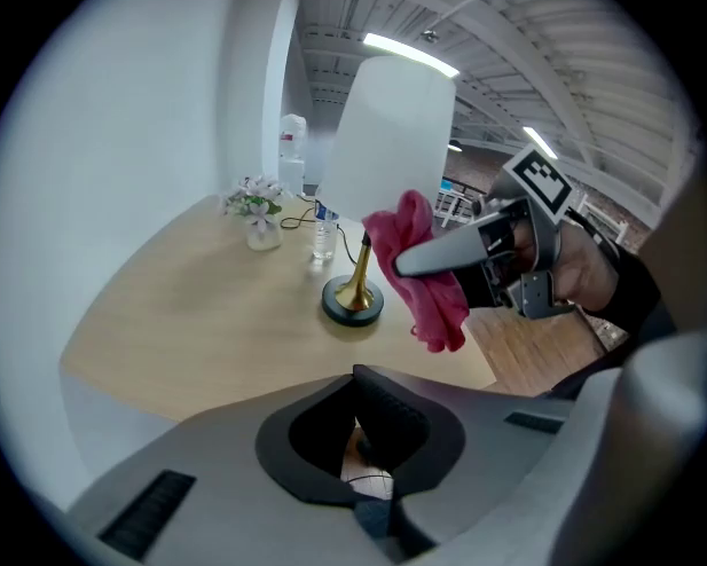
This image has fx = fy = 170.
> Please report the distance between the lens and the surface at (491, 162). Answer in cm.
336.2
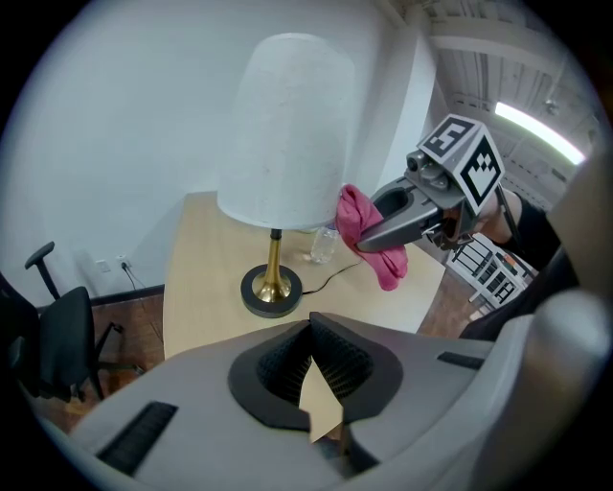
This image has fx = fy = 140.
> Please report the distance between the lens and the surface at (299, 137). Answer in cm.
9.7
